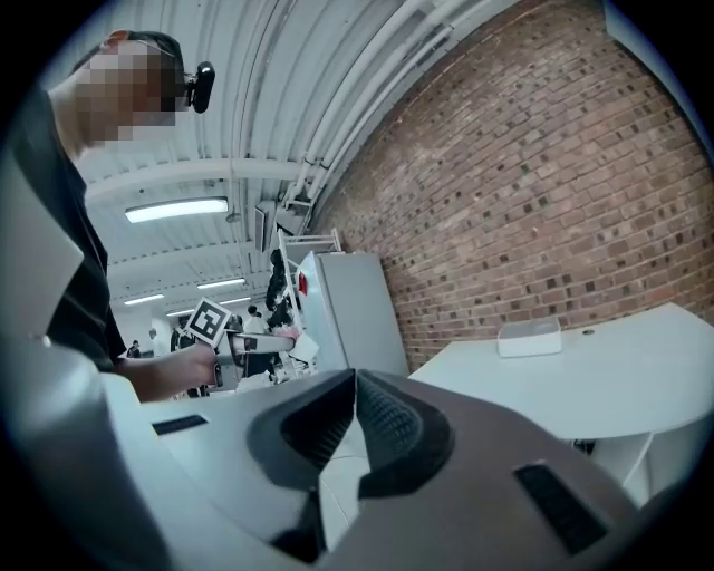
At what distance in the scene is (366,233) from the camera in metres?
1.501

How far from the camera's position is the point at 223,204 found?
1440mm

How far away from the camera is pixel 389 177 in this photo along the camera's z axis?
1172 millimetres

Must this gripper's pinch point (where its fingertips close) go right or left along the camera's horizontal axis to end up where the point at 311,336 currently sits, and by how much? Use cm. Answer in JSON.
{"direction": "left", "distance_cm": 36.5}

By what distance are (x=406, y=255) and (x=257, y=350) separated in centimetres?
110.4

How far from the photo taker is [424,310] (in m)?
1.111

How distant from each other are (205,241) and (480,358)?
396.6 cm

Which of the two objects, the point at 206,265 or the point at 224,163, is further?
the point at 206,265

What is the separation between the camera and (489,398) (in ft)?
1.223

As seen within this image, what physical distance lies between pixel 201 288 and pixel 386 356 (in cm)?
463.1

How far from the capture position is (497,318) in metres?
0.727

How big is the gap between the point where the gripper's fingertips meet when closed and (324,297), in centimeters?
90.0

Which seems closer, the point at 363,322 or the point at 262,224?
the point at 363,322

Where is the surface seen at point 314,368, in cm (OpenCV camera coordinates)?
(-38.9, 74.0, 136.6)

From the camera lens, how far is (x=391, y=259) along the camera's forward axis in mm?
1303

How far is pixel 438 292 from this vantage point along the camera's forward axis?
1.003 m

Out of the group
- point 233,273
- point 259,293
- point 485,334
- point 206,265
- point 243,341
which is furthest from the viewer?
point 259,293

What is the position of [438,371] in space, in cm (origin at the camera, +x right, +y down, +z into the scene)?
(36.1, 39.2, 66.4)

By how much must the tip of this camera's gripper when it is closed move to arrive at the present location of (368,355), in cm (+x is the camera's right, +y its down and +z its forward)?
(7.4, 40.8, 94.1)

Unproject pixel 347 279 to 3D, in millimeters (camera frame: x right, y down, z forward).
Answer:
(-71, -34, 1100)

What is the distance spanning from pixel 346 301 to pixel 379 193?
927 mm

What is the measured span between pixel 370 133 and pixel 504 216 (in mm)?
1356

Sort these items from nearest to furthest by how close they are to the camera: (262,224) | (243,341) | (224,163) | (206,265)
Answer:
1. (243,341)
2. (224,163)
3. (262,224)
4. (206,265)

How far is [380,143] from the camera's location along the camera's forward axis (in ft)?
3.837

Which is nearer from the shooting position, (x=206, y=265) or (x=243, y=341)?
(x=243, y=341)

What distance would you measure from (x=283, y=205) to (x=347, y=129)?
1.334 metres

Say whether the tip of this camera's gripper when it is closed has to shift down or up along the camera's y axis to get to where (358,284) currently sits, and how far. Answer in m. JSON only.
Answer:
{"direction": "up", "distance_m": 0.050}
